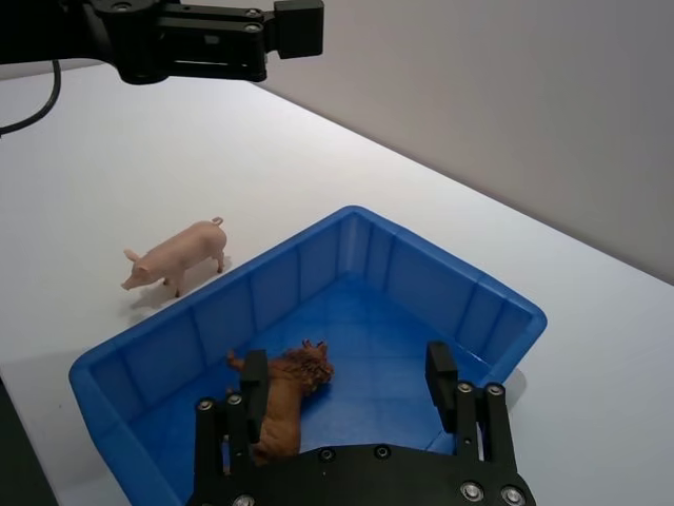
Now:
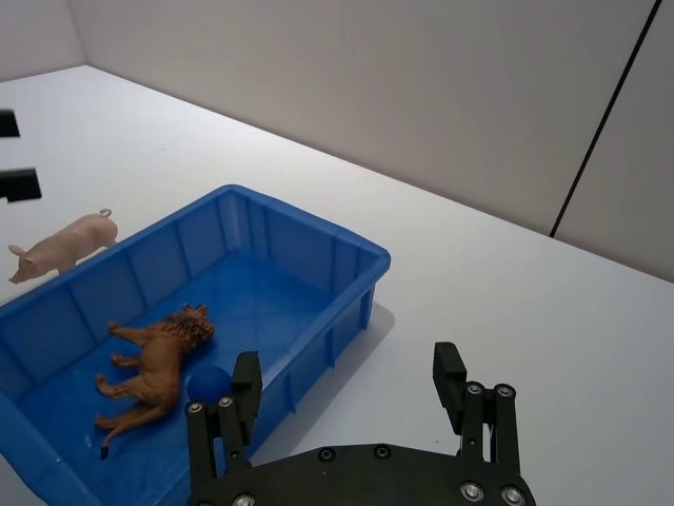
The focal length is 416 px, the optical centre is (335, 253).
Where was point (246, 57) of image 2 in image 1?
[358, 59]
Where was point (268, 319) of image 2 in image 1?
[385, 363]
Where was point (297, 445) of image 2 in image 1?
out of view
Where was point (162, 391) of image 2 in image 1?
[286, 444]
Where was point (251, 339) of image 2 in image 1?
[368, 385]
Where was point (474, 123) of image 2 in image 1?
[626, 159]
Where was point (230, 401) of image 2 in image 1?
on the gripper
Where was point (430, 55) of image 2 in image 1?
[584, 77]
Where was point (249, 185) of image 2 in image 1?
[353, 198]
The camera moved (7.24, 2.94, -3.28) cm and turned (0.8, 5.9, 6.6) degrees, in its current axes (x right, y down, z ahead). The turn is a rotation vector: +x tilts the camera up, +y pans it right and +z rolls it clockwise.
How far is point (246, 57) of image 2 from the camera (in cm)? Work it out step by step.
Same point in image 1: (358, 59)
Lens distortion: small
Without the rotation = (358, 59) rotated by (-0.8, -5.9, -6.6) degrees = (293, 67)
Disparity in x = 293 - 246 = 47 px
Pixels from centre = 293 - 335 = -42 px
Depth = (focal length · move right - pixels from centre · move ahead) / disparity = (416 · 7.24 - (-42) · (-3.28)) / 47 = (3011.84 - 137.76) / 47 = 2874.08 / 47 = 61.2 cm
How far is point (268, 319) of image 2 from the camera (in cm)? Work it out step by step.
Same point in image 1: (385, 363)
Lens distortion: small
Without the rotation = (385, 363) rotated by (-0.8, -5.9, -6.6) degrees = (355, 364)
Disparity in x = 355 - 268 = 87 px
Pixels from centre = 355 - 335 = 20 px
Depth = (focal length · move right - pixels from centre · move ahead) / disparity = (416 · 7.24 - 20 · (-3.28)) / 87 = (3011.84 - (-65.6)) / 87 = 3077.44 / 87 = 35.4 cm
